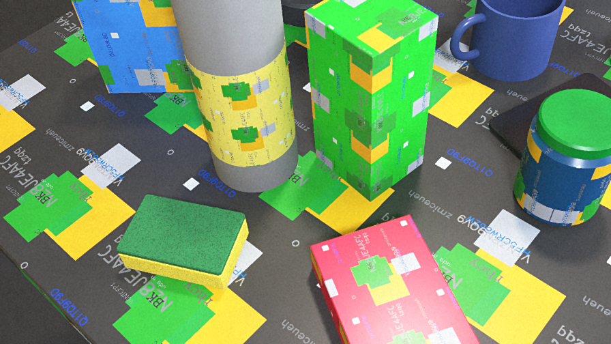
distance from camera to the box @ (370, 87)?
Estimated at 520 mm.

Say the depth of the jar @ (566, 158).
537 mm.

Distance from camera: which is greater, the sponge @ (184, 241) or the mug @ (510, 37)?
I think the mug.

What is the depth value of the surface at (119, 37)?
I'd estimate 697 mm.

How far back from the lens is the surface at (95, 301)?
It's 585 mm away.

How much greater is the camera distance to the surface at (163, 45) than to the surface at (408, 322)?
The surface at (163, 45) is farther by 190 mm.

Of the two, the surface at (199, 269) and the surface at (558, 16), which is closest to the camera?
The surface at (199, 269) is closer to the camera.

